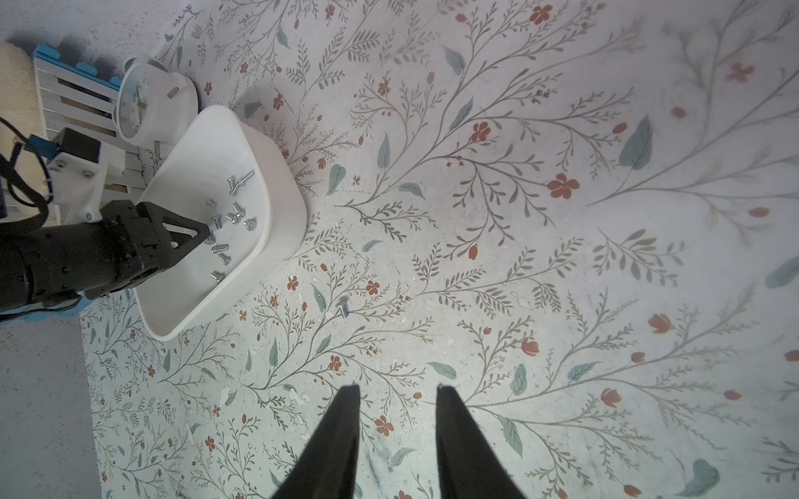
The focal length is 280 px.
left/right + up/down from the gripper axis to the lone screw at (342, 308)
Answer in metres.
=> 0.056m to the left; 0.093m down.
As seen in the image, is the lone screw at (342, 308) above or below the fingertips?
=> Above.
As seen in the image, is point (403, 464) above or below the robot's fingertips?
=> Below.
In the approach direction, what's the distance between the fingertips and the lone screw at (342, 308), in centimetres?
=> 16.4cm.
